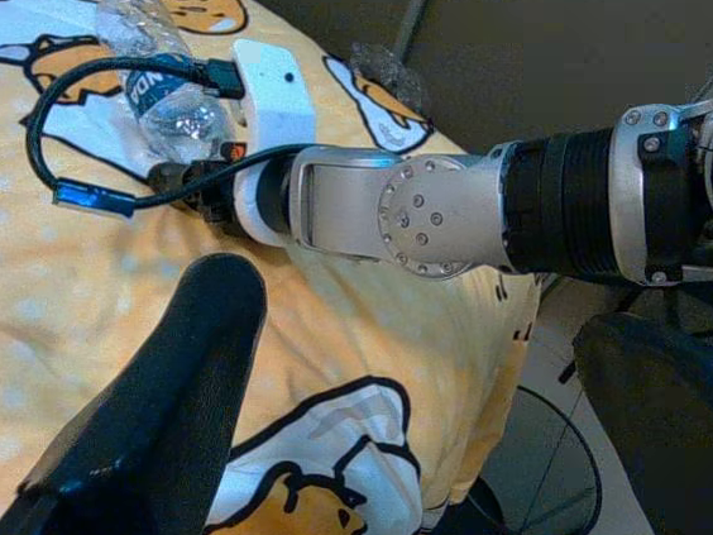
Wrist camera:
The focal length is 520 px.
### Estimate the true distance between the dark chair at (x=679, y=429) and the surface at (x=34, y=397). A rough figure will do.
0.25 m

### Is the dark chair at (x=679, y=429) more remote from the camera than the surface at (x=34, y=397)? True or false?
false

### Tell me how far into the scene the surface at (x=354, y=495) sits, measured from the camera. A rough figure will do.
0.28 m

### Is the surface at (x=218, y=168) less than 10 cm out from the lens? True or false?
false

